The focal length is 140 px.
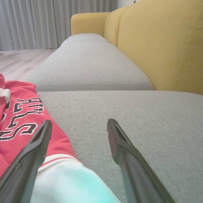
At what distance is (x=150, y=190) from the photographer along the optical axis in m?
0.058

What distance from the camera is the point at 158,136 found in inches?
9.30

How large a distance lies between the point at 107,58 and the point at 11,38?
3552mm

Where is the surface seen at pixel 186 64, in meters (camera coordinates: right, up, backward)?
(0.276, 0.121, -0.514)

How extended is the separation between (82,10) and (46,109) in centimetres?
356.1

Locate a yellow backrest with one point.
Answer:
(178, 42)

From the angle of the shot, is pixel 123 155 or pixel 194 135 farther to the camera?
pixel 194 135

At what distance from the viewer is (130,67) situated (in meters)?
0.698

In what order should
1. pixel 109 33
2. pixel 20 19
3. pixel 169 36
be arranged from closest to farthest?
pixel 169 36
pixel 109 33
pixel 20 19

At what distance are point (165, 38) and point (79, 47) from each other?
0.662 meters

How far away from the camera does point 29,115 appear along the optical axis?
0.670 ft

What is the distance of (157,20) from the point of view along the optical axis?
0.661 meters

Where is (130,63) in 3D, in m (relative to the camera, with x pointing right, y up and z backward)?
(0.148, 0.197, -0.769)

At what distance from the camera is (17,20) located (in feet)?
10.023

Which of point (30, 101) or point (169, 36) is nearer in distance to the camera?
point (30, 101)

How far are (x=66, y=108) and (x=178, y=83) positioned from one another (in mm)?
437

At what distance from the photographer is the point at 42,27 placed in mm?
3191

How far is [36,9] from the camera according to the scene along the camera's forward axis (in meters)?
3.024
